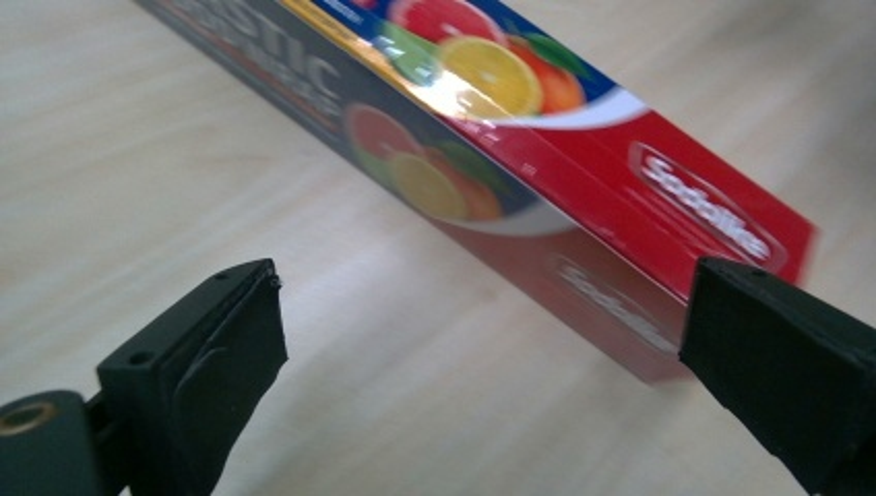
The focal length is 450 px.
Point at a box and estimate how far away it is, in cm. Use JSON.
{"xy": [579, 176], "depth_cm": 12.3}
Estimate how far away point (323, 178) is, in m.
0.165
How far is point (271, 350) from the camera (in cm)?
8.6
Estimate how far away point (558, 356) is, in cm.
16.1
